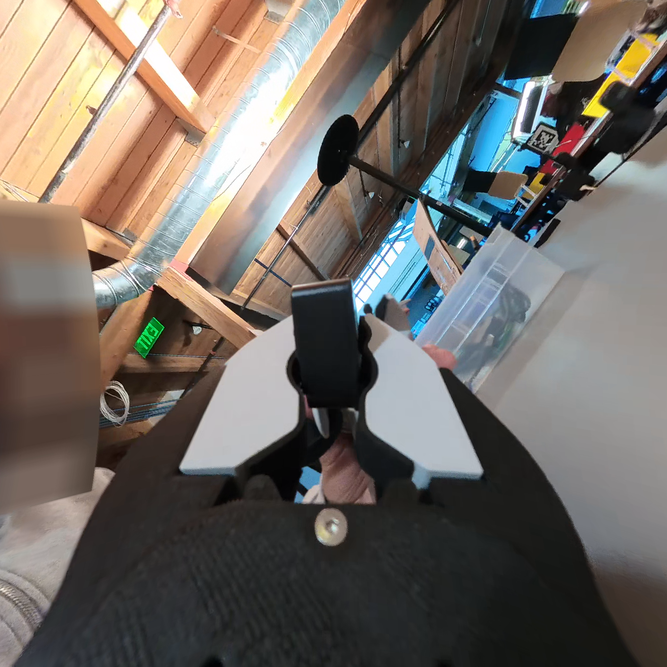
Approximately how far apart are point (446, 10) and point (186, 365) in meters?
6.109

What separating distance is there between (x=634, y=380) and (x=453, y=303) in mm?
237

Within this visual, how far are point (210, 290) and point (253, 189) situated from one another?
1.268m

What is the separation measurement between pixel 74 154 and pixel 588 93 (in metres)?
3.645

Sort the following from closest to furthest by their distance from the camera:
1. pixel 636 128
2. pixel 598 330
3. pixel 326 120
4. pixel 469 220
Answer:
pixel 598 330, pixel 636 128, pixel 469 220, pixel 326 120

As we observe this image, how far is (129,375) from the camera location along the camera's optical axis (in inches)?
139.13

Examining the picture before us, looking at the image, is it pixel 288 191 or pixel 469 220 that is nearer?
pixel 469 220

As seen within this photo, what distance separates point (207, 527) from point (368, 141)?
233.41 inches

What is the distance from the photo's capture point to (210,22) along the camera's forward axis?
85.41 inches

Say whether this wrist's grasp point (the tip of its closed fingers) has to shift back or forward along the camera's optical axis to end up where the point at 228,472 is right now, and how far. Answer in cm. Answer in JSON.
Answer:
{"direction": "back", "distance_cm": 8.3}

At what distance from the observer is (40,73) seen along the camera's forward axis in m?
1.635

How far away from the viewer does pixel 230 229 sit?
2.587m

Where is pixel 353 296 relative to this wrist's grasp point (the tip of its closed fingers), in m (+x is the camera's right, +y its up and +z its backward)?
(0.007, 0.005, 0.051)

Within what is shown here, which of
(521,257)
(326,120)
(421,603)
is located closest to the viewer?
(421,603)

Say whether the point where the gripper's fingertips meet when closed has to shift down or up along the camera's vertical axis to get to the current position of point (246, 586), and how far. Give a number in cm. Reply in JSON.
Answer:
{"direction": "down", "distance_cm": 4.6}

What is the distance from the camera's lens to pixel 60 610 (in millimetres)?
43

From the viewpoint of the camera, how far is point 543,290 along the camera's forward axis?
14.27 inches

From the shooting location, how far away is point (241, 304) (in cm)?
410.8

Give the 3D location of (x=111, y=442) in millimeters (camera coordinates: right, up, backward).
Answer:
(-2909, -1433, -3670)

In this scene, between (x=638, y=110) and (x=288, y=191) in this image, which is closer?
(x=638, y=110)

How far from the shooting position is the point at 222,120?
6.419 feet

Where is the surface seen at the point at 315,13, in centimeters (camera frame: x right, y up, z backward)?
(-12.5, 223.4, -195.3)

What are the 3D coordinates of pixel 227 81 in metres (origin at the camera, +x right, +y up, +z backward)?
(-0.948, 2.241, -2.491)

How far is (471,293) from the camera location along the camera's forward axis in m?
0.372

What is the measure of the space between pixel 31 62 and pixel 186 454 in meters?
2.755

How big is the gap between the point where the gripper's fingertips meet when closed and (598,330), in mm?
205
